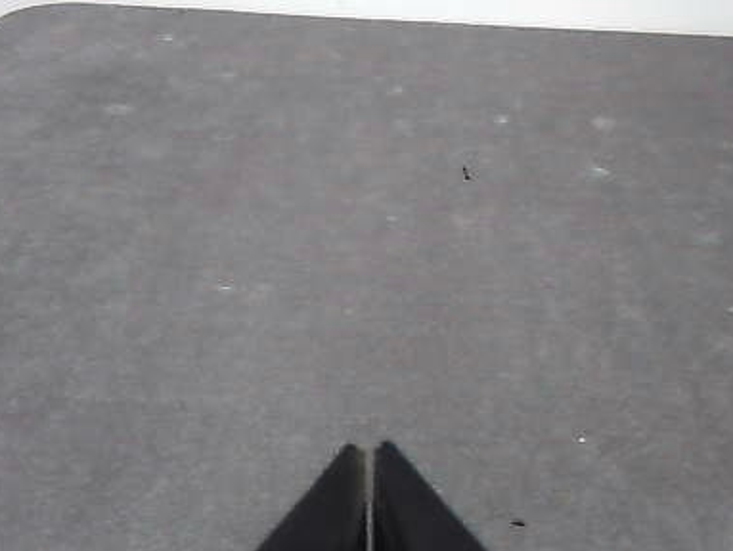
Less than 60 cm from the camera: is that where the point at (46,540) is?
Yes.

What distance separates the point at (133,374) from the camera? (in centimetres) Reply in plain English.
Its depth is about 32.7 cm.

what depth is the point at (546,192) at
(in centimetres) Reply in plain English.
Close to 46.9 cm.

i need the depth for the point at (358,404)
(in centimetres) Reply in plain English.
The depth is 31.8 cm.

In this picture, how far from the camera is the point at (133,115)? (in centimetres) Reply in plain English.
52.9 cm.

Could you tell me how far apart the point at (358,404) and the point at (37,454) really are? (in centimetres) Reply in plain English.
approx 11.0 cm

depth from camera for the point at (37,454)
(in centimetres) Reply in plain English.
About 29.0 cm from the camera.

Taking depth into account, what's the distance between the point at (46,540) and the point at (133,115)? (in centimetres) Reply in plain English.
Best guess: 32.5 cm.

